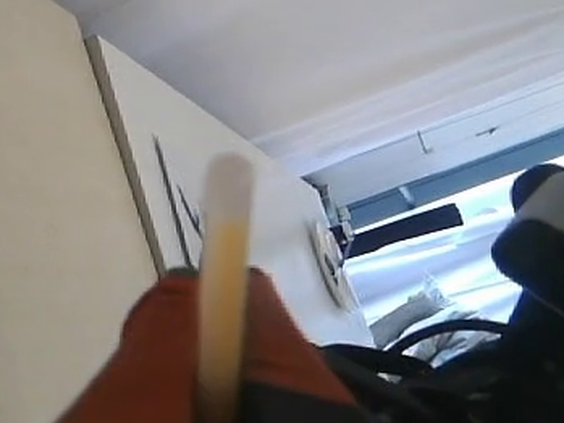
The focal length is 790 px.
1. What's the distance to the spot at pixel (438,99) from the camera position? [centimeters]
Maybe 187.6 centimeters.
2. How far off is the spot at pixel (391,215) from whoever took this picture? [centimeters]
Depth: 394.3 centimeters.
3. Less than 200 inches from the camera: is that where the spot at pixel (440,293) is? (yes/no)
yes
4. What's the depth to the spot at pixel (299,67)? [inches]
About 57.0 inches.
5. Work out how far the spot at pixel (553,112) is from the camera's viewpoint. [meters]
Depth: 3.461 meters.
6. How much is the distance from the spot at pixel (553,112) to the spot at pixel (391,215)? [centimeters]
~89.5 centimeters
